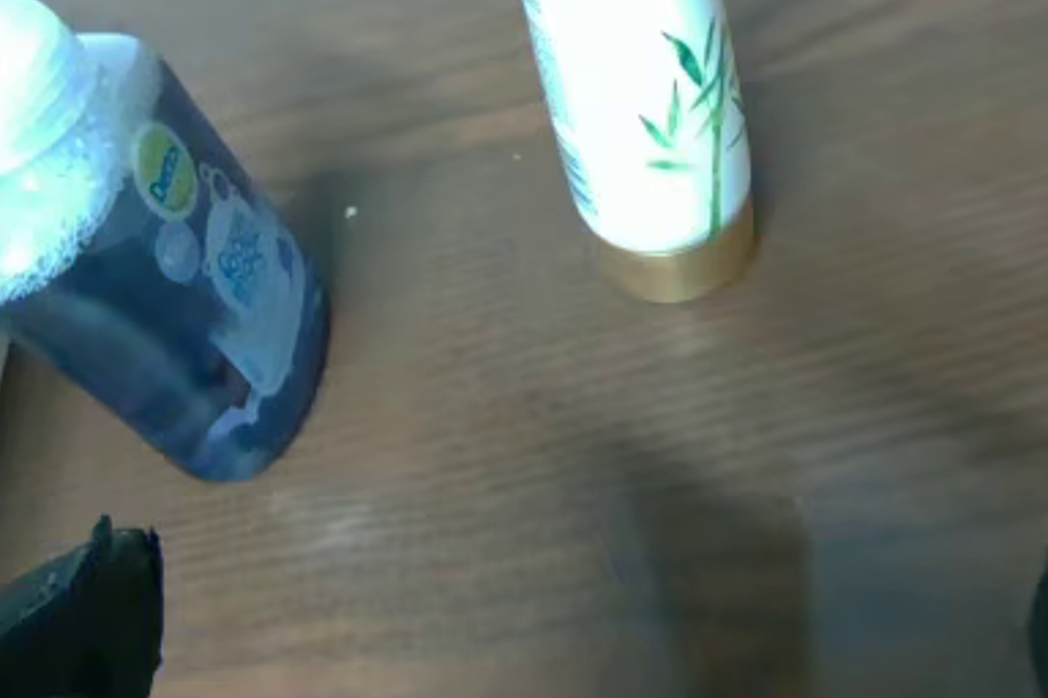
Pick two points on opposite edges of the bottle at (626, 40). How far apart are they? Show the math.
Real span ≈ 4.2 cm
Edge pixels: (536, 61), (725, 19)
Span in the image = √((725 − 536)² + (61 − 19)²) = 194 px
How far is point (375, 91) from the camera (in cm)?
34.3
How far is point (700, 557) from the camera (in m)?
0.208
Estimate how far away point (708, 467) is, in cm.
22.1
